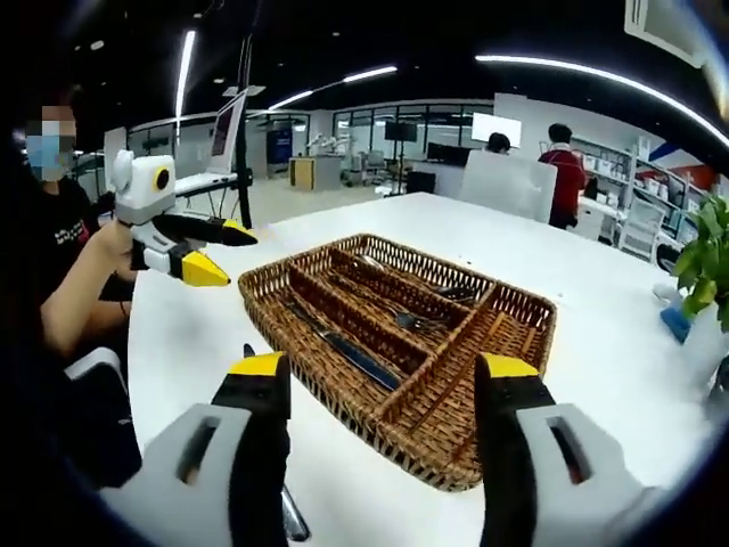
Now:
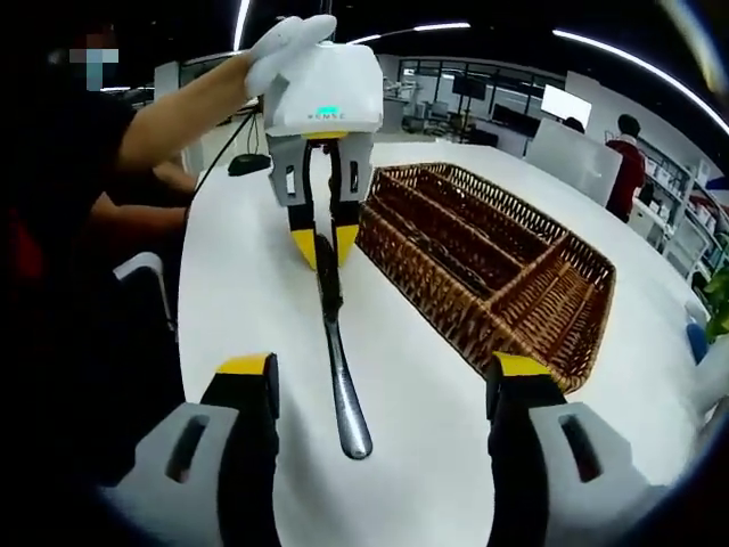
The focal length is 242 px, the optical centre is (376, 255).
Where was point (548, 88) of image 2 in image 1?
[476, 116]
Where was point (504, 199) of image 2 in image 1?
[423, 263]
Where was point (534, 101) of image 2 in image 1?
[466, 131]
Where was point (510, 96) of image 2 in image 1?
[443, 131]
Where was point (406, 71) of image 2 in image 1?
[340, 124]
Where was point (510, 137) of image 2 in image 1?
[447, 172]
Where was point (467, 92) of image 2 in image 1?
[399, 137]
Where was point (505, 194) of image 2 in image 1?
[423, 257]
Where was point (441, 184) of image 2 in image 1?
[352, 262]
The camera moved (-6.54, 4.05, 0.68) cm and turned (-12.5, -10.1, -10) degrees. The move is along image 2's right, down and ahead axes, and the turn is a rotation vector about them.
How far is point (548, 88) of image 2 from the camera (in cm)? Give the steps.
Same point in image 1: (476, 116)
Lens distortion: too large to triangulate
Depth by eye ≈ 164.3 cm
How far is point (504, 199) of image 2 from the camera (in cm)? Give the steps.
Same point in image 1: (423, 263)
Lens distortion: too large to triangulate
Depth by eye ≈ 35.0 cm
